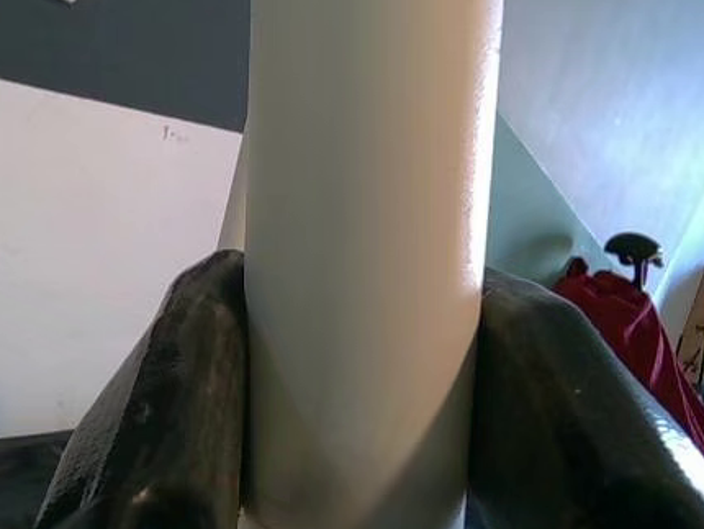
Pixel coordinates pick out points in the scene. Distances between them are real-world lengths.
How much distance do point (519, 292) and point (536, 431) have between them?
18 millimetres

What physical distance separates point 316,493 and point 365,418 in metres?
0.012

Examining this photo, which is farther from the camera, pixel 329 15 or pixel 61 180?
pixel 61 180

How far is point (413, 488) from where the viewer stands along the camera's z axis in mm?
77

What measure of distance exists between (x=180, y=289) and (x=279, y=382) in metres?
0.017

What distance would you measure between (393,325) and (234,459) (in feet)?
0.073

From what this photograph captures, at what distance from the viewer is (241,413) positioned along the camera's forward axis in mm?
77

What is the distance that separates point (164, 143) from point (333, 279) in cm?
68.1

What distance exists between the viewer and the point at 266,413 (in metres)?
0.078

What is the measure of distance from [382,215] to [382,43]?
1.8cm

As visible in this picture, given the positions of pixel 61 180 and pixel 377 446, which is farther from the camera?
pixel 61 180

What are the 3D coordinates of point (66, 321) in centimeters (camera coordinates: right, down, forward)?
(-29.7, 6.0, 66.8)

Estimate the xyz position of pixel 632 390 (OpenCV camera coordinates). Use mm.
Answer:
(26, 12, 65)

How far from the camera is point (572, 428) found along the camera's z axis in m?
0.062

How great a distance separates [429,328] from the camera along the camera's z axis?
0.243 feet

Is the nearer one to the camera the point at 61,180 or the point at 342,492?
the point at 342,492

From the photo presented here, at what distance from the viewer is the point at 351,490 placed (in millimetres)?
76

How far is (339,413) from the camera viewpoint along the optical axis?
7.4 cm

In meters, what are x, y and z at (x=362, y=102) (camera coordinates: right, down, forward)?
(0.001, -0.017, 0.071)

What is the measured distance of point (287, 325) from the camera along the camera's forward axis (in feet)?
0.247

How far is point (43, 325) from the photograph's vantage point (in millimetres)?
649
